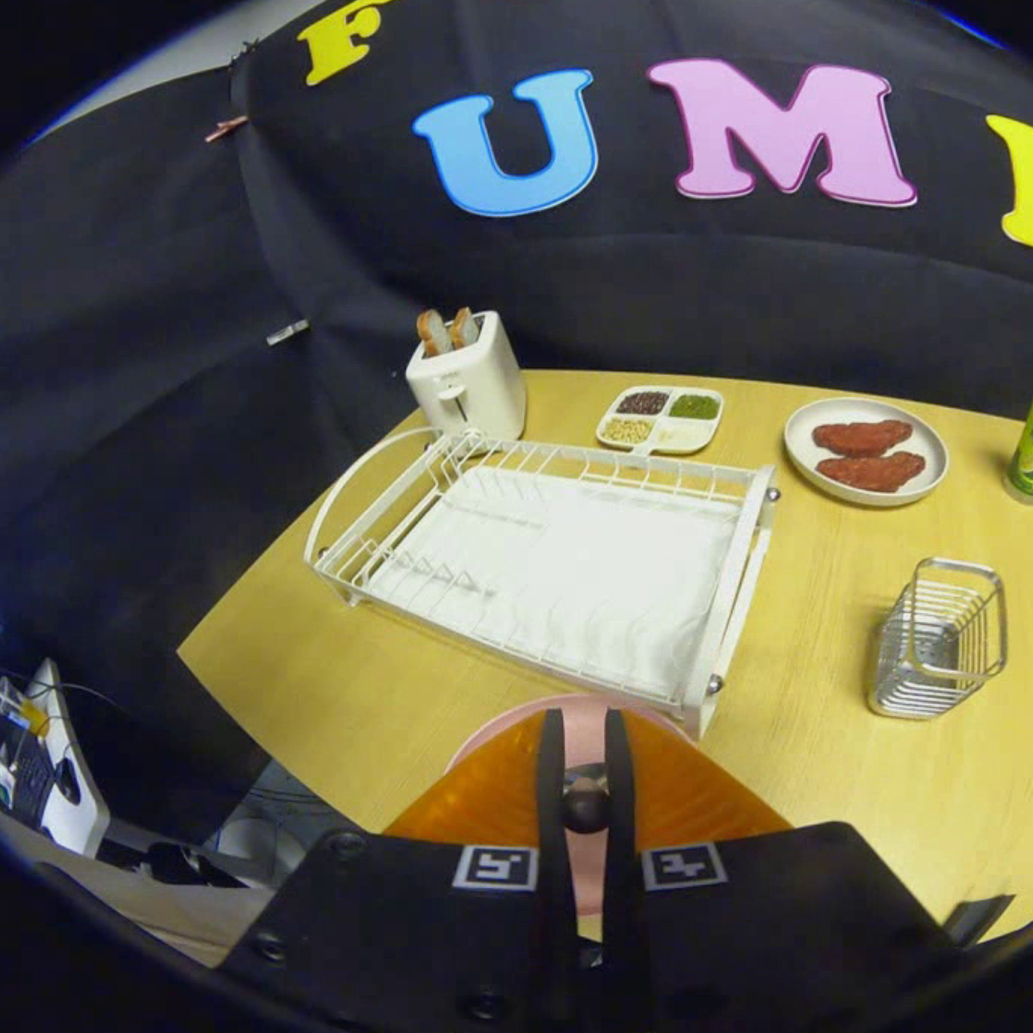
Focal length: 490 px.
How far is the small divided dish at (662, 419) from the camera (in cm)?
67.6
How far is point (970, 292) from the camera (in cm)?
49.5
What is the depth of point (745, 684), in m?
0.359
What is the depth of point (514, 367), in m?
0.719
